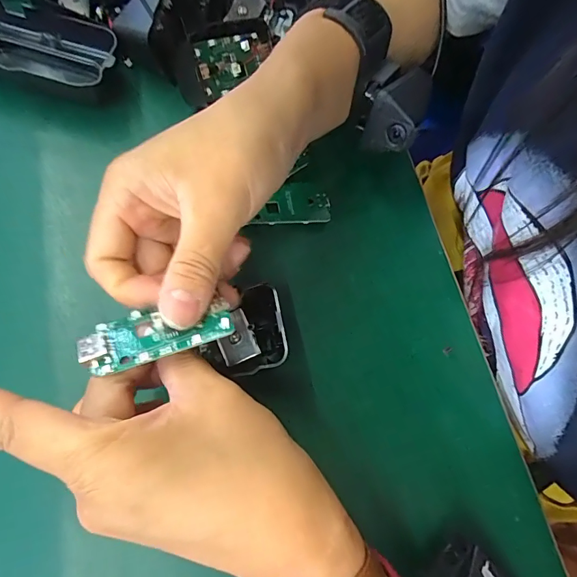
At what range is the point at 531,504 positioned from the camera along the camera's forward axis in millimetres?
219

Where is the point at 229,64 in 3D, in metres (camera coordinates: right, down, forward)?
(-0.040, -0.143, 0.268)

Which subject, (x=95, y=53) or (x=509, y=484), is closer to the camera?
(x=509, y=484)

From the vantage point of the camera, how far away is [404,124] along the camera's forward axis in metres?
0.232

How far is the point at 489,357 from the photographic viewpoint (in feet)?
0.850

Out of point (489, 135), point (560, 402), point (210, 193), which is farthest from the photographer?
point (489, 135)

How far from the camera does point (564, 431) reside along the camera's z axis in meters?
0.207

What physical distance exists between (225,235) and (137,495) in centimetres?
10.0

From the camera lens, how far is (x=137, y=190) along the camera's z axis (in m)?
0.167

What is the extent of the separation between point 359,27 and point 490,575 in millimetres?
272

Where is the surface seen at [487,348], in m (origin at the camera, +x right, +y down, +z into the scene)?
(0.122, 0.039, 0.259)

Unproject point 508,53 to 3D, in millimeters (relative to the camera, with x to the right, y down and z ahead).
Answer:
(118, -127, 240)

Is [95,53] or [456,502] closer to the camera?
[456,502]

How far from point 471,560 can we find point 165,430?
146mm

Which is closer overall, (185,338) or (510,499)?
(185,338)

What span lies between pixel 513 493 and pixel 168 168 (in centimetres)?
24.0

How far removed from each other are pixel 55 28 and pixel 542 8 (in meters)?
0.285

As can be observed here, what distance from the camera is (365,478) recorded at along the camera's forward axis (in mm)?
220

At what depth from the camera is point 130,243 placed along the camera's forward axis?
0.176m

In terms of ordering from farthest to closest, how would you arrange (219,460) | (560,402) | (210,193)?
1. (560,402)
2. (210,193)
3. (219,460)

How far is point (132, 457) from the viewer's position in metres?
0.120

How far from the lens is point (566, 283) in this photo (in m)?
0.206

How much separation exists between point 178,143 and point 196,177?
0.059 feet
